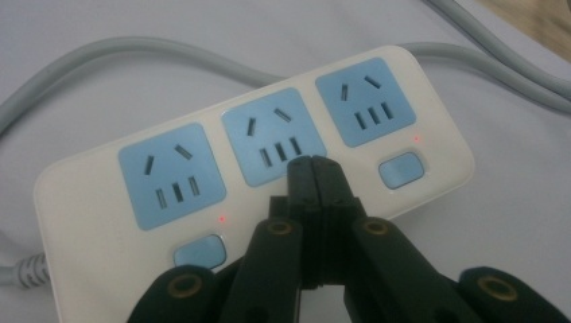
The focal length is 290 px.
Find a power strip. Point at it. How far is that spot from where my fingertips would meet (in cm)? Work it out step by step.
Where the fingertips would meet: pixel (308, 178), depth ≈ 11.2 cm
Power strip: pixel (257, 176), depth ≈ 11.4 cm
Forward = object depth - fingertip depth = 11.4 - 11.2 = 0.2 cm
Right of the fingertips ≈ -1.9 cm
Down from the fingertips ≈ 0.0 cm
Straight-line distance = sqrt(forward^2 + right^2 + down^2) = sqrt(0.2^2 + (-1.9)^2 + 0.0^2) = 1.9 cm
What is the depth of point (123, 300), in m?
0.100
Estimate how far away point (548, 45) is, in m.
0.204
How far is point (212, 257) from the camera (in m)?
0.106
